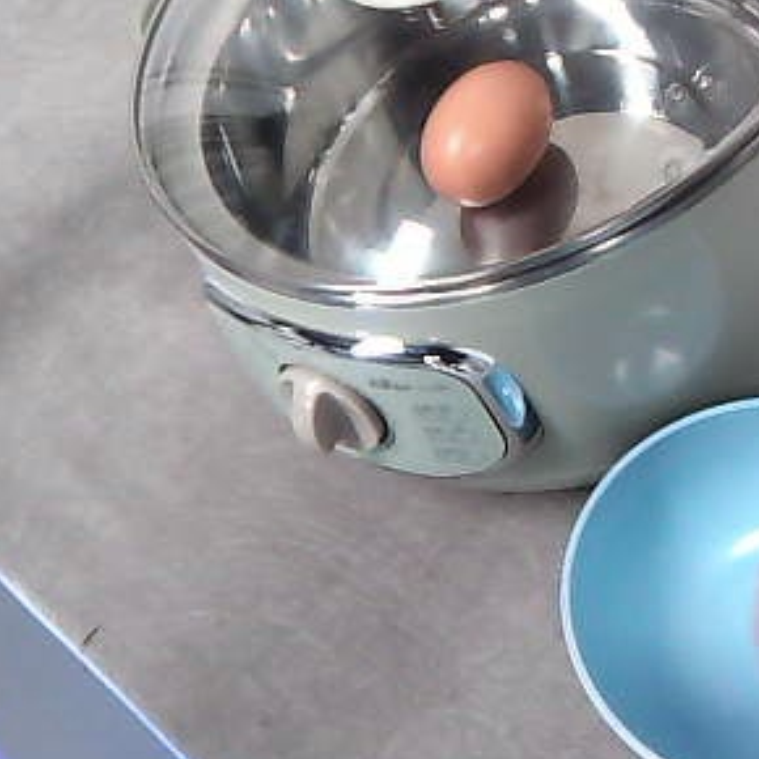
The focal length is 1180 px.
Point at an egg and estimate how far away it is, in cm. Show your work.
Location: (488, 132)
Edge pixels: (446, 195), (530, 68)
Apparent size = √((530 − 446)² + (195 − 68)²) = 152 px
Physical size ≈ 5.4 cm
Distance = focal length × physical size / apparent size = 1180 × 5.4 / 152 = 41.9 cm
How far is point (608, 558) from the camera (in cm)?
36.5
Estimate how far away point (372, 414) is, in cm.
35.9
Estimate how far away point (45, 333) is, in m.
0.571
